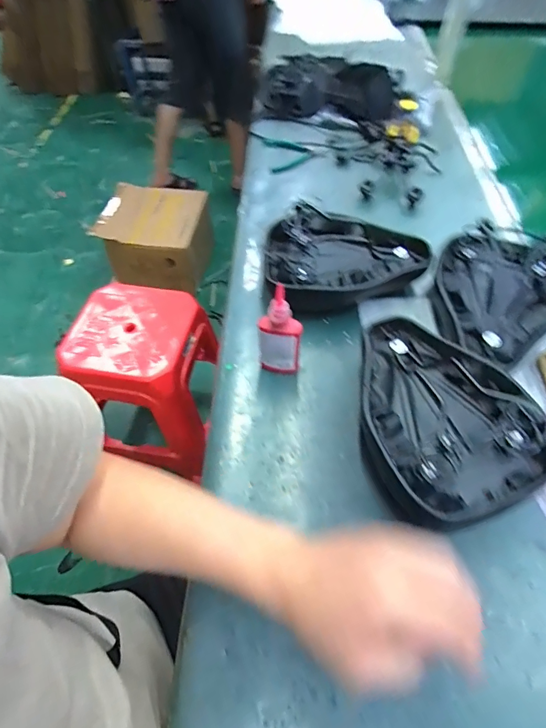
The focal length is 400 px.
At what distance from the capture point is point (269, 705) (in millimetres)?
366

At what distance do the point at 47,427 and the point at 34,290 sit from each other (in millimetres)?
1924

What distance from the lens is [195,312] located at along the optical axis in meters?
0.993

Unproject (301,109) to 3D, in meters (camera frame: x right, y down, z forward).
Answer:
(0.073, -0.662, 1.043)

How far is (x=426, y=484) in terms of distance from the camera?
426 mm

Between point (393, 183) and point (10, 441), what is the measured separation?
2.815ft

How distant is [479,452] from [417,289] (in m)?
0.305

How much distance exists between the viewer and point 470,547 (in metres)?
0.423

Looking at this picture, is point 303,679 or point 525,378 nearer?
point 303,679

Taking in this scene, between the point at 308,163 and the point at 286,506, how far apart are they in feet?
2.589

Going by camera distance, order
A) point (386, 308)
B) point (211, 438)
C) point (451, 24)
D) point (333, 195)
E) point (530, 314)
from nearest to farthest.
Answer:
point (211, 438)
point (530, 314)
point (386, 308)
point (333, 195)
point (451, 24)

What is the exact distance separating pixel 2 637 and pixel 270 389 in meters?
0.405

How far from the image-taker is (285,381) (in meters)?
0.573

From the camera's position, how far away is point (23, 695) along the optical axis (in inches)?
8.06

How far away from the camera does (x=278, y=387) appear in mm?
569

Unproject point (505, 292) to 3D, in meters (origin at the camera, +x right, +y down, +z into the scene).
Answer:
(0.336, -0.103, 0.580)

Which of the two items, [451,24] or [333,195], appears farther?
[451,24]

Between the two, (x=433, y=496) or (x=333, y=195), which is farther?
(x=333, y=195)

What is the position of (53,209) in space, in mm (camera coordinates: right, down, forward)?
(-1171, -825, 2139)

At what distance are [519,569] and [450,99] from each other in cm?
117.9

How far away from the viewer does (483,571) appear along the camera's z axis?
41.1 cm

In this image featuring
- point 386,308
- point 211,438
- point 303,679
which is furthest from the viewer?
point 386,308

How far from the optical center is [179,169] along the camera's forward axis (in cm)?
235.5
